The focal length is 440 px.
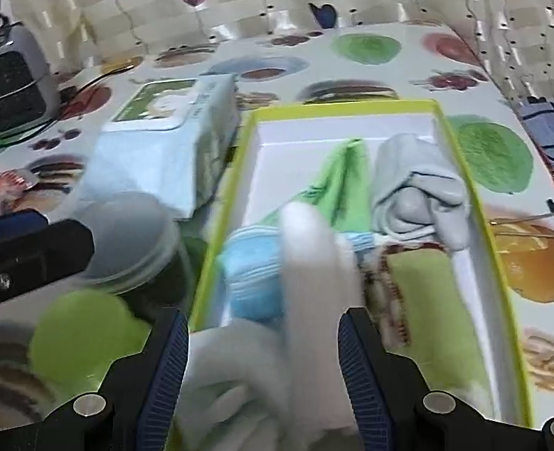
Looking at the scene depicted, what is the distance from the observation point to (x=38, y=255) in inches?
4.74

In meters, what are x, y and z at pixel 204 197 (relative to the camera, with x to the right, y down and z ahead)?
(-0.049, -0.019, 0.291)

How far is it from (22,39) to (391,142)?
0.417 m

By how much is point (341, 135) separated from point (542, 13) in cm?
48.2

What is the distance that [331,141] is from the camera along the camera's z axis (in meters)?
0.354

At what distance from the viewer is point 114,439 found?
0.071 metres

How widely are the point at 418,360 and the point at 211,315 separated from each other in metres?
0.107

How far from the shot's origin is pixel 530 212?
0.269 meters

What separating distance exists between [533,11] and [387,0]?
240 millimetres

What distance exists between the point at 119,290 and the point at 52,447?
14.4cm

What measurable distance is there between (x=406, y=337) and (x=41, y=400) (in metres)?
0.204

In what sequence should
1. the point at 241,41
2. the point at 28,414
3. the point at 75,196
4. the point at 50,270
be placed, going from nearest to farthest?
the point at 50,270 → the point at 28,414 → the point at 75,196 → the point at 241,41

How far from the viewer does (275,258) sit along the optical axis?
0.747ft

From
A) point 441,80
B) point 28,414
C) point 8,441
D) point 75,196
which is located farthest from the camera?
point 441,80

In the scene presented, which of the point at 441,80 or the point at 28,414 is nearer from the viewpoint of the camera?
the point at 28,414

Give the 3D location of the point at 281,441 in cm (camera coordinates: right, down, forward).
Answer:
(0.3, 8.4, 15.6)

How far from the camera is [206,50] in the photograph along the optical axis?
572 millimetres

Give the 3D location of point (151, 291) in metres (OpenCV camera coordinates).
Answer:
(-0.063, 0.034, 0.212)

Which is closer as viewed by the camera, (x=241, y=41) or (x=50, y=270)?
(x=50, y=270)

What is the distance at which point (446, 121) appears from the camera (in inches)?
11.86

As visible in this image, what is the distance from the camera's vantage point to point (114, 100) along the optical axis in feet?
1.630

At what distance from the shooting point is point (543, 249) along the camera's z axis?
9.59 inches

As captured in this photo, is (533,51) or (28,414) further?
(533,51)
